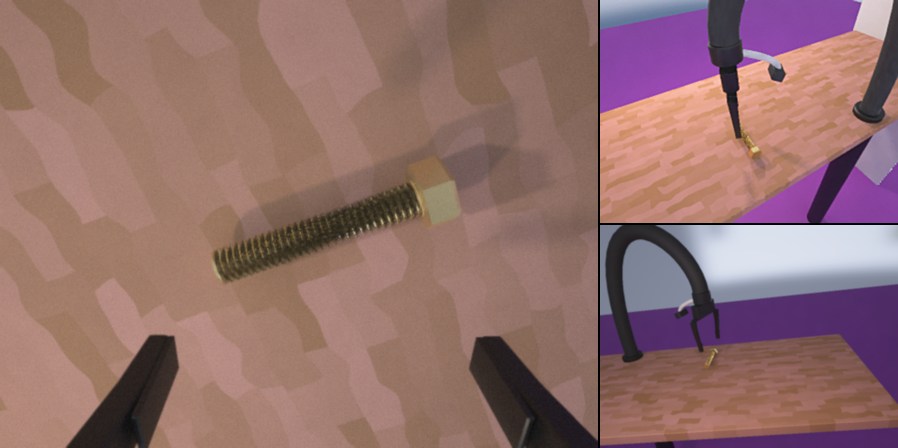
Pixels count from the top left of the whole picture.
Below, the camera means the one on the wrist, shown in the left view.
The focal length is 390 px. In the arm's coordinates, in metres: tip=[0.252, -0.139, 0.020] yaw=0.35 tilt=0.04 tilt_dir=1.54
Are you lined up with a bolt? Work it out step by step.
Bolt: pixel (385, 208)
Spot straight below the gripper: (312, 251)
Gap right in the image ≈ 0.034 m
Gap up in the image ≈ 0.034 m
Image right, in the arm's axes = (cos(yaw), sin(yaw)) = (cos(0.35), sin(0.35)) = (0.939, 0.343)
Image up, in the arm's axes = (-sin(yaw), cos(yaw)) = (-0.343, 0.939)
Move = gap right · image right + gap up · image up = 0.034 · (0.939, 0.343) + 0.034 · (-0.343, 0.939) = (0.020, 0.044) m
New position = tip + move = (0.252, -0.139) + (0.020, 0.044) = (0.272, -0.095) m
Length of the move = √(0.020² + 0.044²) = 0.048 m
Lined up (within 0.02 m)? 0.048 ≥ 0.02, so no
